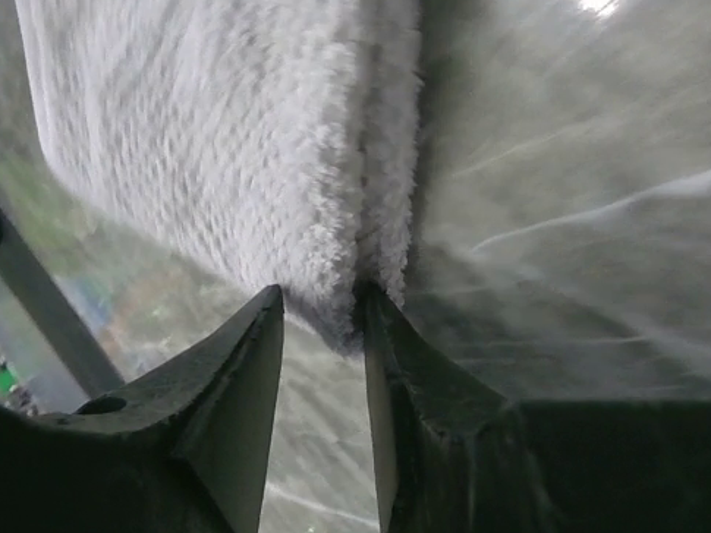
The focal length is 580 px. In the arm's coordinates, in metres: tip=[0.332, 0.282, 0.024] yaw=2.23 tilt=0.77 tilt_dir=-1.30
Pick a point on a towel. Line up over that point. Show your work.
Towel: at (200, 72)
Spot straight below the gripper: (322, 301)
Gap right in the image ~ -0.046 m
Gap up in the image ~ 0.048 m
Image right, in the arm's axes = (cos(yaw), sin(yaw)) = (cos(2.23), sin(2.23)) = (-0.612, 0.790)
Image up, in the arm's axes = (-sin(yaw), cos(yaw)) = (-0.790, -0.612)
Move = gap right * image right + gap up * image up = -0.046 * (-0.612, 0.790) + 0.048 * (-0.790, -0.612) = (-0.010, -0.066) m
New position = tip + move = (0.332, 0.282) + (-0.010, -0.066) = (0.322, 0.216) m
Distance to move = sqrt((-0.010)**2 + (-0.066)**2) = 0.067 m
Already lined up (within 0.02 m)? 0.067 >= 0.02, so no
